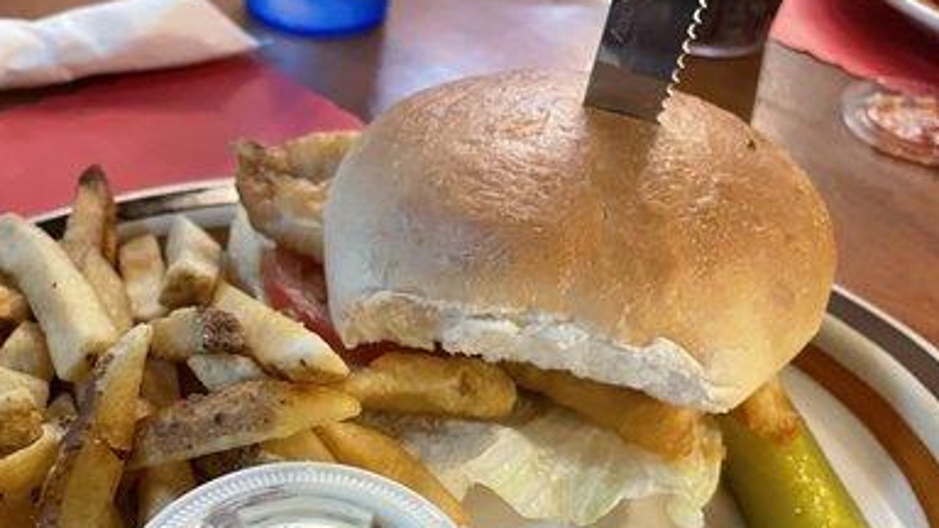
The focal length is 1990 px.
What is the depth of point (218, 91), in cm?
57.9
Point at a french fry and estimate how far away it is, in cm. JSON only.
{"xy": [84, 480], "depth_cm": 36.0}
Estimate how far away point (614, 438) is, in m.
0.42
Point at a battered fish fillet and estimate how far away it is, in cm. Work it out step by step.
Location: (292, 187)
Endpoints: (277, 240), (306, 135)
Size in pixels = √((306 - 277)² + (240 - 135)²) = 109 px
Actual size ≈ 2.4 cm
Distance = focal length × actual size / size in pixels = 1990 × 2.4 / 109 = 43.8 cm
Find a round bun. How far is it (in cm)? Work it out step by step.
Location: (580, 238)
Endpoints: (331, 199), (830, 277)
Size in pixels = √((830 - 331)² + (277 - 199)²) = 505 px
Actual size ≈ 10.1 cm
Distance = focal length × actual size / size in pixels = 1990 × 10.1 / 505 = 39.8 cm
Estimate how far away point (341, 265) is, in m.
0.41
